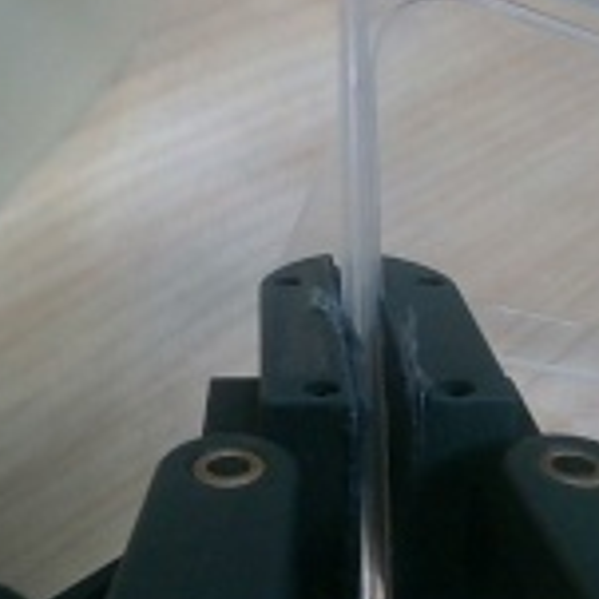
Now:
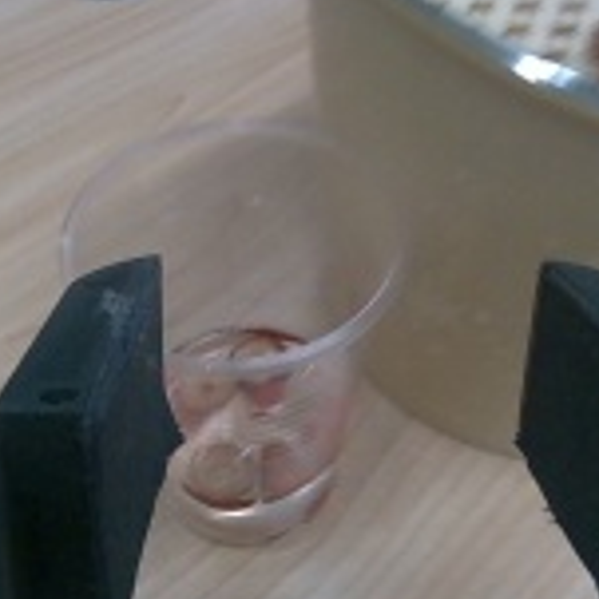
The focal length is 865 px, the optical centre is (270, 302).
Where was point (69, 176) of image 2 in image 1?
out of view
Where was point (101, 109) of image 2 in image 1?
out of view
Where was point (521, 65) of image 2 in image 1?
out of view
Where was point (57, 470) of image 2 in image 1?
on the gripper
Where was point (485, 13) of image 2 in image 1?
out of view
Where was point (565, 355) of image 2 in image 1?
on the gripper
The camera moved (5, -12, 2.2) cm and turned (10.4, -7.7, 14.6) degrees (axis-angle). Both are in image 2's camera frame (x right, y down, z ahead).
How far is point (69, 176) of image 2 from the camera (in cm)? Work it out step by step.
Same point in image 1: out of view, so can't triangulate
Estimated depth ≈ 32.6 cm
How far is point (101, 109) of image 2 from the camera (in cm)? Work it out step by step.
Same point in image 1: out of view, so can't triangulate
Estimated depth ≈ 35.4 cm
